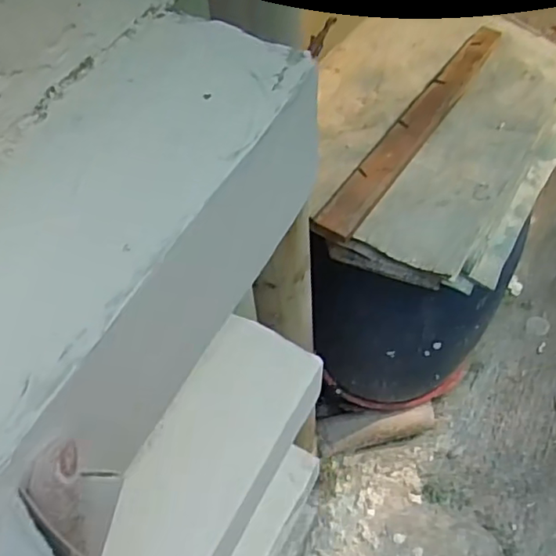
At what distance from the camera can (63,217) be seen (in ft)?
0.67

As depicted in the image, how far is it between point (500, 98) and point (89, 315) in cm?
93.5

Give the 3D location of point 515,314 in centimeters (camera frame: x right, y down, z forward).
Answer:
(68.0, 10.4, 170.1)

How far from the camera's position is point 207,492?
42.9 cm

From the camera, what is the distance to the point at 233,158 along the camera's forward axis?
0.701 ft

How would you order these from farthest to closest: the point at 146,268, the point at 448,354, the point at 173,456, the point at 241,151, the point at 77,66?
the point at 448,354
the point at 173,456
the point at 77,66
the point at 241,151
the point at 146,268

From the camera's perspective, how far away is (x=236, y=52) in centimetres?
24.5

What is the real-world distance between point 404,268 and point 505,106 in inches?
13.78

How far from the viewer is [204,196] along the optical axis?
0.20 meters

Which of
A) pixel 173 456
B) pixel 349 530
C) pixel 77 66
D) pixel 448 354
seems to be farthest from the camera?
pixel 349 530

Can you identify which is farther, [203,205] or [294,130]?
[294,130]

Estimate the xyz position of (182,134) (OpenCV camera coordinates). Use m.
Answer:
(-0.035, -0.054, 0.222)

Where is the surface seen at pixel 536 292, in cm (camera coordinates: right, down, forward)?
(75.7, 4.2, 173.9)

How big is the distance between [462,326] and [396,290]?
0.15 meters

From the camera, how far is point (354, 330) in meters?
1.22

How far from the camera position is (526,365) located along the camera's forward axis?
62.78 inches

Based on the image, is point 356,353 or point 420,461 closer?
point 356,353

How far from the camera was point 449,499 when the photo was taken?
1451 millimetres

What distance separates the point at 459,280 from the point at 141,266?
0.67m

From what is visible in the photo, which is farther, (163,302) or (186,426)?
(186,426)

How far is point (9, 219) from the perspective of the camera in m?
0.21

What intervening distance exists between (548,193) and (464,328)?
3.274 ft

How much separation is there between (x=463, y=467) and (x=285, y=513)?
3.048 ft
